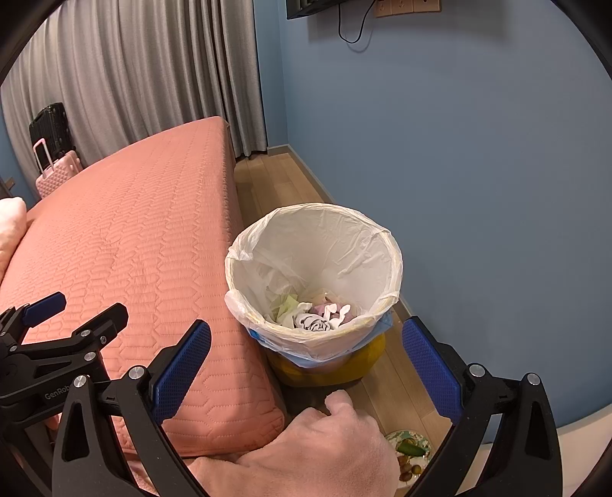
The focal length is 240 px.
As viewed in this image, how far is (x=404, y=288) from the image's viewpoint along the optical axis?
0.777 meters

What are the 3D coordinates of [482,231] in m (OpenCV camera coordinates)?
(0.375, -0.053, 0.400)

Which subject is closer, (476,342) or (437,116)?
(437,116)

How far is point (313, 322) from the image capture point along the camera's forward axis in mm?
408

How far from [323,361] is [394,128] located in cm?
62.2

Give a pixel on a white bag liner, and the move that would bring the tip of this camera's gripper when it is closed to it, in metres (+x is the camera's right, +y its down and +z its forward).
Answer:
[314,244], offset (0.014, -0.059, 0.328)

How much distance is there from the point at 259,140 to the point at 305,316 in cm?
168.9

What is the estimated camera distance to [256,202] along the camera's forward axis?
1.342m

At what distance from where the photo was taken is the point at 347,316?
0.423 meters

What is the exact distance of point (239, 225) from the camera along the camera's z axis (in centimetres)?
52.7

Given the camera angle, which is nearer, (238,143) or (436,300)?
(436,300)

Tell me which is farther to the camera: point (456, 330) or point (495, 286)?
point (456, 330)

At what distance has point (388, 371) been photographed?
679 mm

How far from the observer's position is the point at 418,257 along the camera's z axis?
65.8 centimetres

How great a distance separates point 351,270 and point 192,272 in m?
0.292

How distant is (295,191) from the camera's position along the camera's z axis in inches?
54.74

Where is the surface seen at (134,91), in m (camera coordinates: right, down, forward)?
(-1.225, -1.176, 1.034)

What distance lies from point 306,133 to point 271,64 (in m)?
0.672
